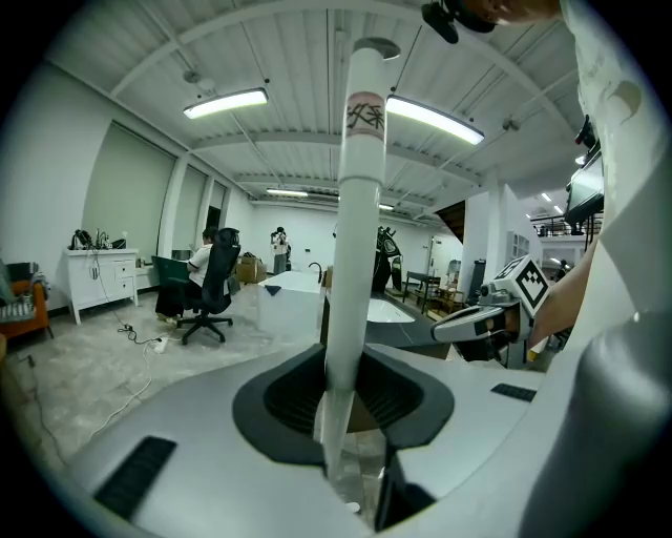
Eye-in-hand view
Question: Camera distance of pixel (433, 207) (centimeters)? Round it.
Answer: Maybe 391 centimeters.

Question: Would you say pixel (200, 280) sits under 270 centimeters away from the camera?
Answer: yes

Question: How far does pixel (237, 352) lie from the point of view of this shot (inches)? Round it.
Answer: About 49 inches.

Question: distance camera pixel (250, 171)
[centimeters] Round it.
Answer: I'd estimate 344 centimeters.

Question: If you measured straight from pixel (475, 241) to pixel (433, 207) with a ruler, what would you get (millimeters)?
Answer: Best guess: 1688 millimeters.

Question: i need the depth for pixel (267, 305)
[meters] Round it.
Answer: Somewhere near 1.70 meters.

